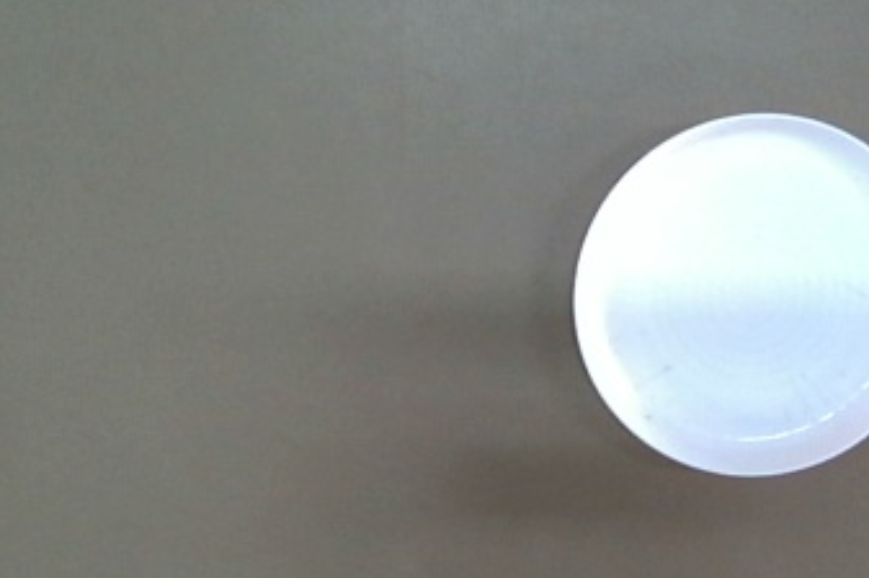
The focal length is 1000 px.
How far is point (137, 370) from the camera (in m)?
0.53
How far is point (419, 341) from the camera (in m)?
0.52
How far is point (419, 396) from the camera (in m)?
0.53
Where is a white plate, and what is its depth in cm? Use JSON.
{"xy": [759, 290], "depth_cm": 51.1}
